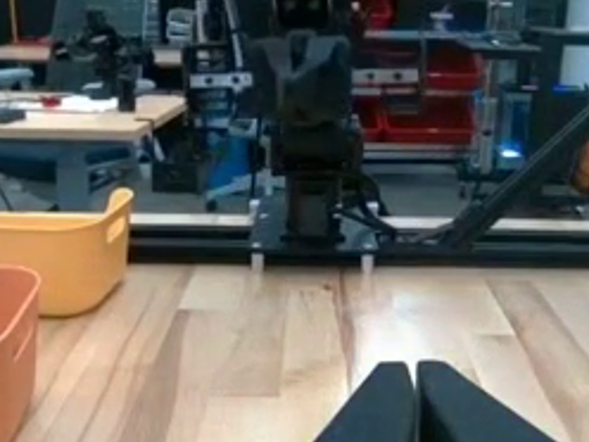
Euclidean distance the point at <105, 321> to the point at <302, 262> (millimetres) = 216
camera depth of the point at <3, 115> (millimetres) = 2129
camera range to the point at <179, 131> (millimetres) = 2317
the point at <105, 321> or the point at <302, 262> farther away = point at <302, 262>
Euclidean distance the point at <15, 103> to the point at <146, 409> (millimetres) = 2083
